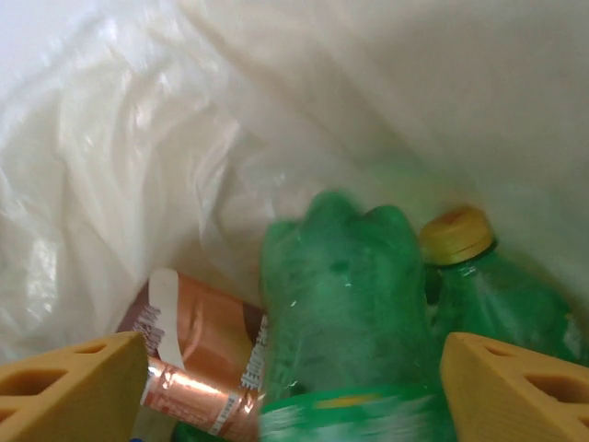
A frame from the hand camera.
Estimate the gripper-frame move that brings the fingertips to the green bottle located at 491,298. 3.4 inches right, 1.2 inches down and 2.3 inches forward
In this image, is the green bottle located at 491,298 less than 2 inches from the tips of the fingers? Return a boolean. False
